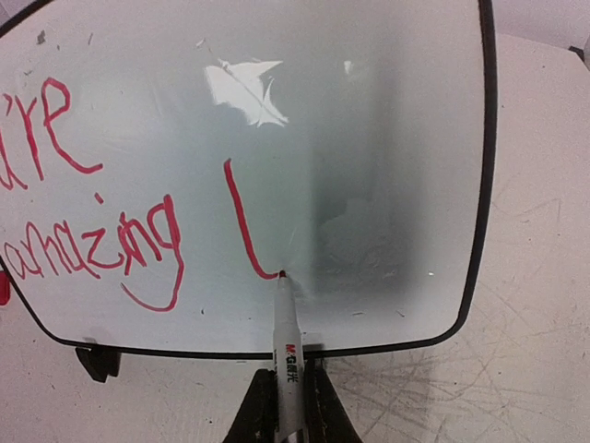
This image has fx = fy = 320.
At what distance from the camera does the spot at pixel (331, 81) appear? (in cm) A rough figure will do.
10
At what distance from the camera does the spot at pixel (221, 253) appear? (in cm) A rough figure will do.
14
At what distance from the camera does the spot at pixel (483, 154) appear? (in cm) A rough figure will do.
11
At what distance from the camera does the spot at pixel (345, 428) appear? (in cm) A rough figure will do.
6
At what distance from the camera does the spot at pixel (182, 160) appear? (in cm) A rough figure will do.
12
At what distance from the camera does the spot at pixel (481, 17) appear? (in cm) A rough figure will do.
8
